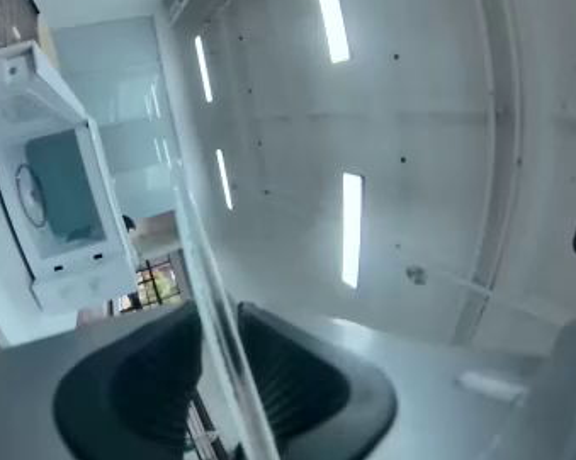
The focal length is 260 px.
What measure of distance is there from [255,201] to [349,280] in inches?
128.98

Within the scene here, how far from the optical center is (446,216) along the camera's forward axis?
8.054 ft

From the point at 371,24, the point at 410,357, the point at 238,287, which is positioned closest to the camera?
the point at 371,24

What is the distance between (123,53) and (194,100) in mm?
1795

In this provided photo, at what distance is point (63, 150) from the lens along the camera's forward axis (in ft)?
1.678

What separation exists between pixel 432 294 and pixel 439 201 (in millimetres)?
1019

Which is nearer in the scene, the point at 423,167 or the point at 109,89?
the point at 423,167

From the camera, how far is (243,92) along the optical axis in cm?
429.5

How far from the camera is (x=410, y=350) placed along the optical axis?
10.609ft

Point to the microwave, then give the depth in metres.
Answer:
[51,189], 0.522 metres

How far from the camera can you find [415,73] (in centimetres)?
209.4

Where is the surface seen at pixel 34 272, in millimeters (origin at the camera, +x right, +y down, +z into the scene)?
(-557, 131, 407)

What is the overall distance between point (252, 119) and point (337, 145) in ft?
6.606

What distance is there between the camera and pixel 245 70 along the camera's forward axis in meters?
3.969

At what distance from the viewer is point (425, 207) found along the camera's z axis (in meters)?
2.597

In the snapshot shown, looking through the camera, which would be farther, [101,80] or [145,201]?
[145,201]

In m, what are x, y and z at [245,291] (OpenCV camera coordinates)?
(-0.695, 1.065, 4.415)

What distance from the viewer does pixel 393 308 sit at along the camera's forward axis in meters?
3.337
